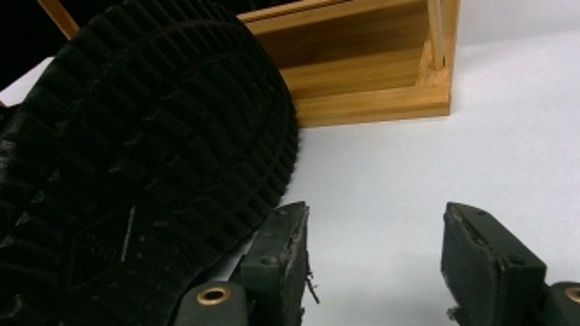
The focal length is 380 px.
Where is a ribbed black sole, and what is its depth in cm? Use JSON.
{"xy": [134, 174], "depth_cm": 13.2}
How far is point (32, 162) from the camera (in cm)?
10.8
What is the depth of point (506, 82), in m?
0.219
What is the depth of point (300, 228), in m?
0.091
